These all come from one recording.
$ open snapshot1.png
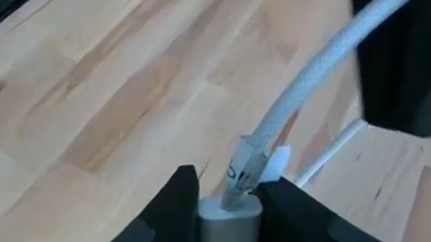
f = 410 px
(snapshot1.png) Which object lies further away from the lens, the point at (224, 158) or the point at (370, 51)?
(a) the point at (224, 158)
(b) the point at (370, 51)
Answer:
(a) the point at (224, 158)
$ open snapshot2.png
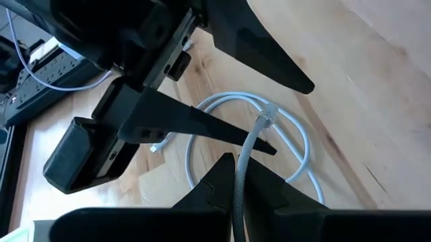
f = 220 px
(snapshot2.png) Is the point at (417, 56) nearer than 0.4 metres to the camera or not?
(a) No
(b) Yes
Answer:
(b) Yes
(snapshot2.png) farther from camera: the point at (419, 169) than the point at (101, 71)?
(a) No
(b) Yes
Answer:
(a) No
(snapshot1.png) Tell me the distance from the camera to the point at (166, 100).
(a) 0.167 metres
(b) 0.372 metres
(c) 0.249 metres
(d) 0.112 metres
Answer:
(c) 0.249 metres
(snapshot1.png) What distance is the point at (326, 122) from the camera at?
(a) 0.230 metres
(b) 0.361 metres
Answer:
(a) 0.230 metres
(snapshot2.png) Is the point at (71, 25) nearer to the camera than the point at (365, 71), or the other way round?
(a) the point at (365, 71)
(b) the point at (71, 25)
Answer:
(b) the point at (71, 25)
